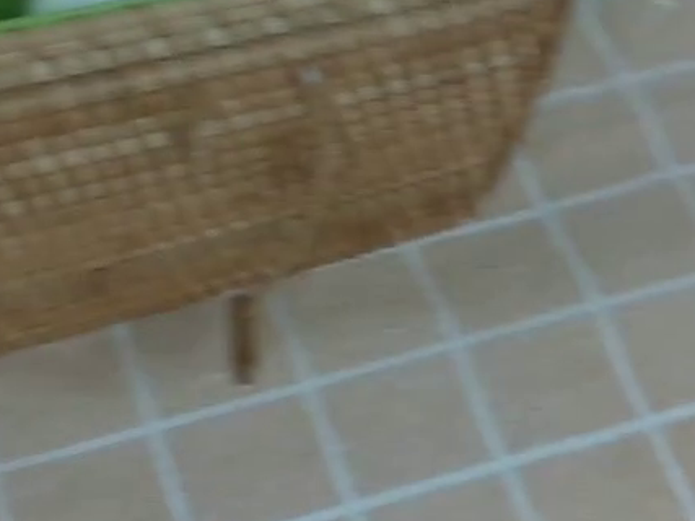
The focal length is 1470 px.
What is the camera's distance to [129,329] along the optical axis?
17.50 inches

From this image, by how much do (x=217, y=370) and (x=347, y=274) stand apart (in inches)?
2.14

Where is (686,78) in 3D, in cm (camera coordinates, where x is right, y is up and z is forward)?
(11.9, 6.4, 52.9)

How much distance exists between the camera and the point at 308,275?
1.524ft

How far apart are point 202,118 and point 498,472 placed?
0.499 ft

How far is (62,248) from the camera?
0.381m

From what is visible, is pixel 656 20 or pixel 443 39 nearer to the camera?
pixel 443 39

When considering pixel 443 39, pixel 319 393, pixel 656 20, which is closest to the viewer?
pixel 443 39

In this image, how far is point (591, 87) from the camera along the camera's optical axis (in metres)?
0.521

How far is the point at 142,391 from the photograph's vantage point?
0.437 meters

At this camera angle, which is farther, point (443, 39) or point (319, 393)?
point (319, 393)

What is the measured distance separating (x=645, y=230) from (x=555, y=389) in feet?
0.232

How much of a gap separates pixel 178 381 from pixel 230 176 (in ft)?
0.286

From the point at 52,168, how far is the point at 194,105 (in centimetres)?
3.7

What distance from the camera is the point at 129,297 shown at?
0.419m

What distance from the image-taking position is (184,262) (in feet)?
1.344

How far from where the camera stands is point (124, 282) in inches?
16.06

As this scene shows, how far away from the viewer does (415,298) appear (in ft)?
1.531

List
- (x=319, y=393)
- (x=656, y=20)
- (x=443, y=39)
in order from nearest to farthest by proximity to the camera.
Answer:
(x=443, y=39), (x=319, y=393), (x=656, y=20)

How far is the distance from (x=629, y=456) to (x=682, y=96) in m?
0.144

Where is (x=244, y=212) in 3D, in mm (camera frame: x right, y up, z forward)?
(-28, 13, 396)

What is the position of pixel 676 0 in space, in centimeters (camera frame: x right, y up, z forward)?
(12.0, 9.5, 54.8)
